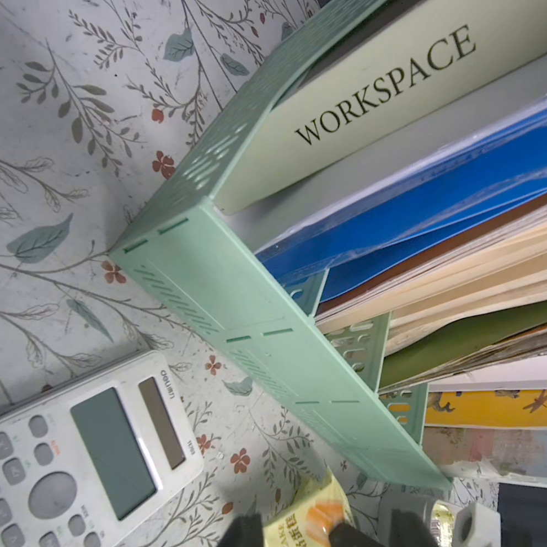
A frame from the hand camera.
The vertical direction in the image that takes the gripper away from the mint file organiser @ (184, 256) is down.
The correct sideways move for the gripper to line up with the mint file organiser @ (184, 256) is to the left.
